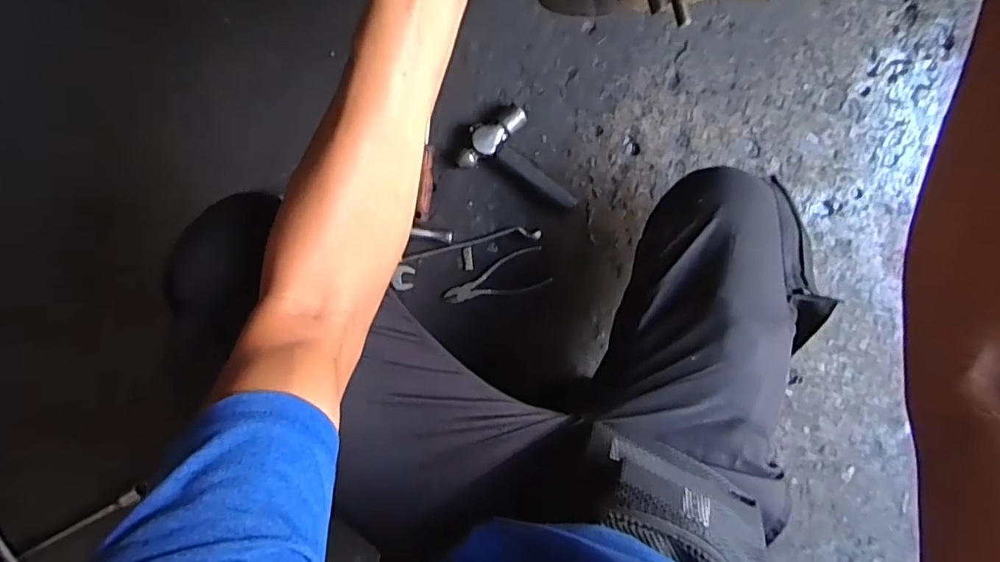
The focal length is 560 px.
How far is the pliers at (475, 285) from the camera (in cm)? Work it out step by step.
Edge pixels: (442, 297), (552, 278)
True size across the line of sight ~ 16.1 cm
Apparent size = sqrt((552 - 442)**2 + (297 - 278)**2) = 112 px
Depth = focal length * true size / apparent size = 560 * 16.1 / 112 = 80.5 cm
